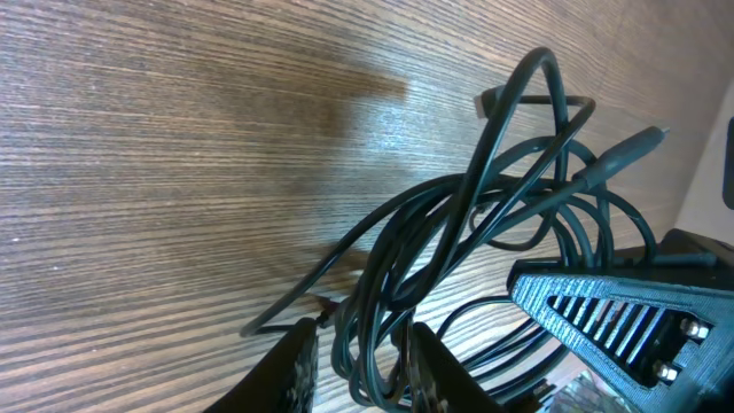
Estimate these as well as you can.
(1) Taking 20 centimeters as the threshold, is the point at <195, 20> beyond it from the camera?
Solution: Nope
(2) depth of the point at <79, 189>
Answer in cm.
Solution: Approx. 13 centimeters
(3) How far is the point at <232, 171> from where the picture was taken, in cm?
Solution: Approx. 16 centimeters
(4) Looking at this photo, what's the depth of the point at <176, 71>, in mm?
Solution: Approx. 136 millimeters
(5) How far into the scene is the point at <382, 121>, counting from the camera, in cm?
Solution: Approx. 20 centimeters
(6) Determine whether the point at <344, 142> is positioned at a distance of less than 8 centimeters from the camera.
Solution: Nope
